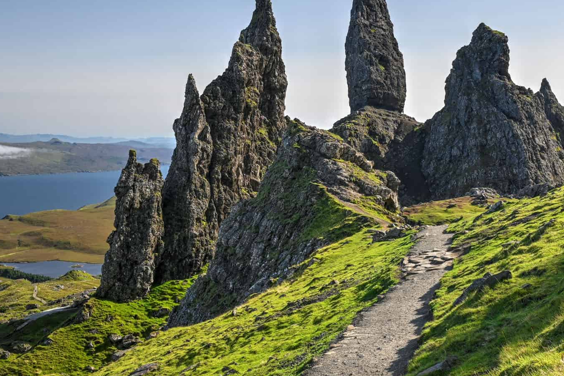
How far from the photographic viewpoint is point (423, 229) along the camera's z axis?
7281 cm

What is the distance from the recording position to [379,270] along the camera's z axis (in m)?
50.0

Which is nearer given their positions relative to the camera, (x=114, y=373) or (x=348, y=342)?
(x=348, y=342)

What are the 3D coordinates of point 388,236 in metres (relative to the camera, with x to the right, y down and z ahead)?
(13.53, 6.41, 68.51)

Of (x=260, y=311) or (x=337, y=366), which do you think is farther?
(x=260, y=311)

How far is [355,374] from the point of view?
27.1 meters

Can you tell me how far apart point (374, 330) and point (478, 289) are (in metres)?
6.90

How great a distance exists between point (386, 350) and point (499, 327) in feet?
25.2

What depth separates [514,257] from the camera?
3562cm

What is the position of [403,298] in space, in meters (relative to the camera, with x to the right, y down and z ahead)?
(8.75, 8.24, 39.02)

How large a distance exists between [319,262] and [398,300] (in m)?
27.4

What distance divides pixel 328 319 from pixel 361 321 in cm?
537

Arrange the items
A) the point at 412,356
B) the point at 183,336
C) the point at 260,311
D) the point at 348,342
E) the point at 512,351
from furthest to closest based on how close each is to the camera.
the point at 183,336
the point at 260,311
the point at 348,342
the point at 412,356
the point at 512,351

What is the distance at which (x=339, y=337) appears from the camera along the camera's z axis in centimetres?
3309

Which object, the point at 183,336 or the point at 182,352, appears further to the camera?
the point at 183,336

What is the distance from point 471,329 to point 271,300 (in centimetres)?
3486

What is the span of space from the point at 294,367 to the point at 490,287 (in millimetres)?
11834

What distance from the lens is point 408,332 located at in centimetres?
3180

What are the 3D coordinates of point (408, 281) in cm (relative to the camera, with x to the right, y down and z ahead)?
(1016, 775, 4364)

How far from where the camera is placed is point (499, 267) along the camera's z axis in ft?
116

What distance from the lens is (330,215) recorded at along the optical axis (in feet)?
265

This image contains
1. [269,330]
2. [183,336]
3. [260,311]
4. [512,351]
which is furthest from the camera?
[183,336]

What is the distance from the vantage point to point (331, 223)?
7896 centimetres
